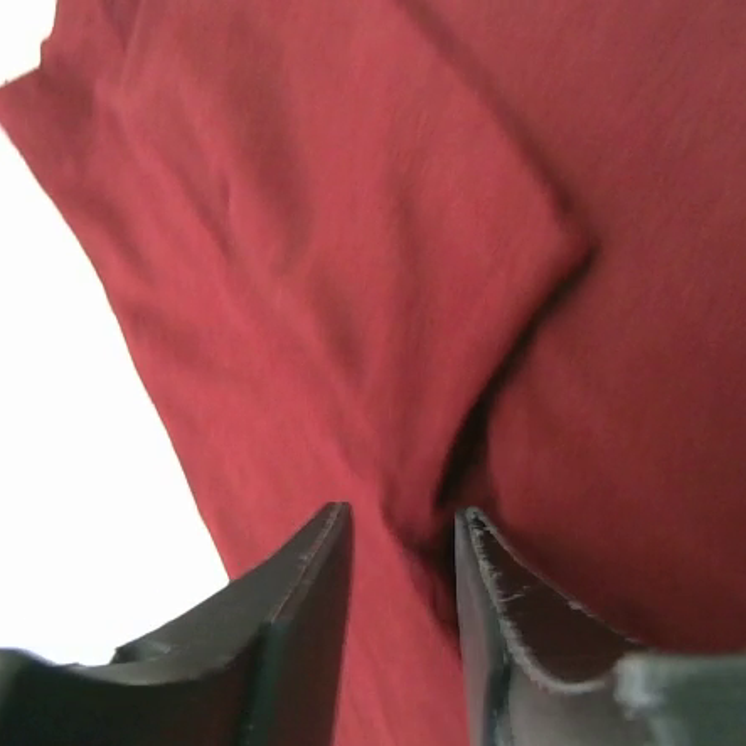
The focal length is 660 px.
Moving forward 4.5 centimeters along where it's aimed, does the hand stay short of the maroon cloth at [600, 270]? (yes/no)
no

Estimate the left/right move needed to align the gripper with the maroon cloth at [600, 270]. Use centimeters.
Should be 3.8 centimeters right.

